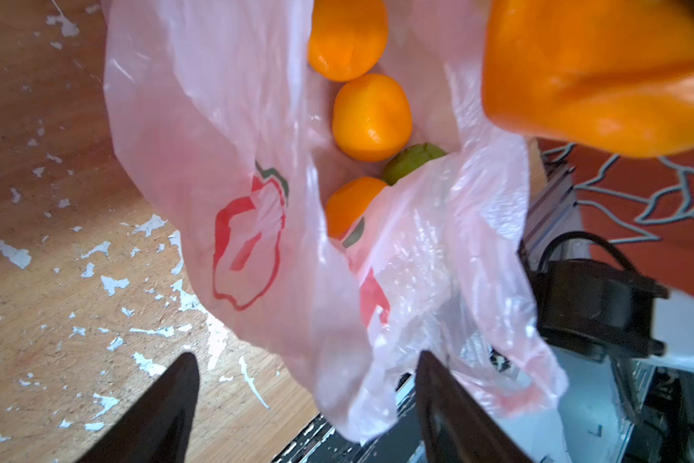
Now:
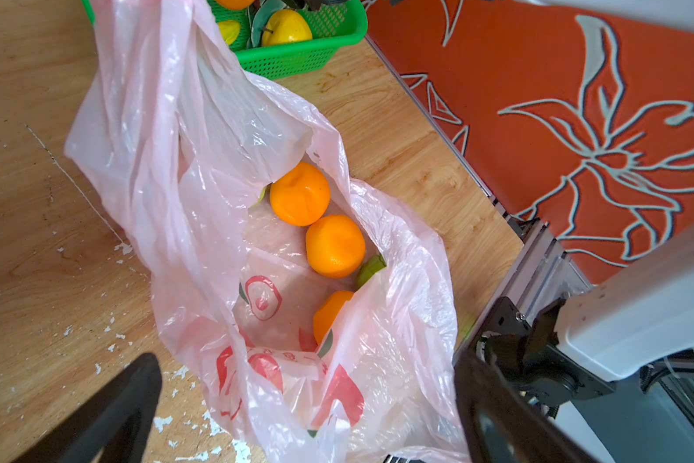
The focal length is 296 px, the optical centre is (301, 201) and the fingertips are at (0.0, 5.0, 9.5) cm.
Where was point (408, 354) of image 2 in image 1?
[470, 264]
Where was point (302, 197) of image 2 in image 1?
[352, 32]
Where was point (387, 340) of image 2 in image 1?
[423, 245]
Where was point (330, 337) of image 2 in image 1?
[360, 225]
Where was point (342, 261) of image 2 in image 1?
[382, 137]
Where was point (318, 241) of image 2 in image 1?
[357, 103]
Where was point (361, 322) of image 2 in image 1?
[401, 216]
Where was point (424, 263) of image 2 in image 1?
[510, 158]
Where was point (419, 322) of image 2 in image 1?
[488, 229]
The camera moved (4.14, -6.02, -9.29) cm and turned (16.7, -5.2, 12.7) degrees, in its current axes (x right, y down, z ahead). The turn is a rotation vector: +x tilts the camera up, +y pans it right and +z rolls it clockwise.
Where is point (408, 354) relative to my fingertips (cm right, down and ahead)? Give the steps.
Match in image 1: (470, 264)
Lens distortion: small
With the camera's turn undone = (470, 264) rotated by (-16.7, 5.2, -12.7) degrees = (549, 319)
Shift in x = 549 − 408 = 141 px
Pixels from centre = 549 − 301 = 248 px
Depth = (focal length × move right − pixels from centre × move ahead) / shift = (296 × 4.14 − 248 × (-9.29)) / 141 = (1225.44 − (-2303.92)) / 141 = 3529.36 / 141 = 25.0 cm
Right of the camera ≈ 9.1 cm
Down from the camera ≈ 12.2 cm
From the fingertips = (right, down, depth) − fingertips = (9.1, 12.2, 25.0) − (0.0, 5.0, 9.5) = (9.1, 7.2, 15.5) cm
Between the fingers? no
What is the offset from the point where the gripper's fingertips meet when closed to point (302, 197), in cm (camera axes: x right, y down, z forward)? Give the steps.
Match in image 1: (352, 32)
Lens distortion: small, but non-square pixels can throw off triangulation
Estimated depth ≈ 35.6 cm
Right of the camera = (x − centre x) × depth / focal length = (302 − 301) × 35.6 / 296 = 0.1 cm
Down from the camera = (y − centre y) × depth / focal length = (197 − 201) × 35.6 / 296 = -0.5 cm
From the fingertips = (right, down, depth) − fingertips = (0.1, -0.5, 35.6) − (0.0, 5.0, 9.5) = (0.1, -5.5, 26.1) cm
Between the fingers? no
